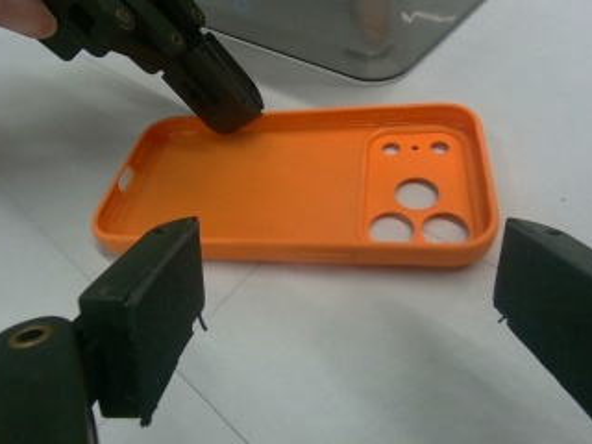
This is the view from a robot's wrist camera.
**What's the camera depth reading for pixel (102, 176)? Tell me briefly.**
The estimated depth of pixel (102, 176) from the camera is 197 mm.

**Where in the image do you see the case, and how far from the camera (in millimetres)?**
(291, 185), 168 mm

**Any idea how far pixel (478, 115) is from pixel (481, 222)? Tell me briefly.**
The real-world distance between pixel (478, 115) and pixel (481, 222) is approximately 64 mm.

